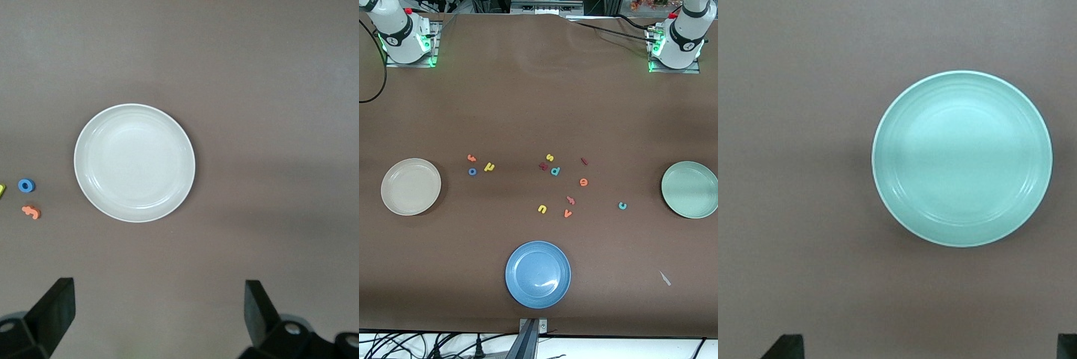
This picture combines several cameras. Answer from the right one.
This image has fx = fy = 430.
Input: According to the camera on the gripper, do we move up or down to point at the green plate at (962, 158)?
Output: up
Input: How far to the side of the end effector does the green plate at (962, 158) lie (cm)?
Output: 1.4 cm to the right
Input: Would the gripper still be short of the green plate at (962, 158) after advancing 40 cm in the direction it points? Yes or no?
Output: no
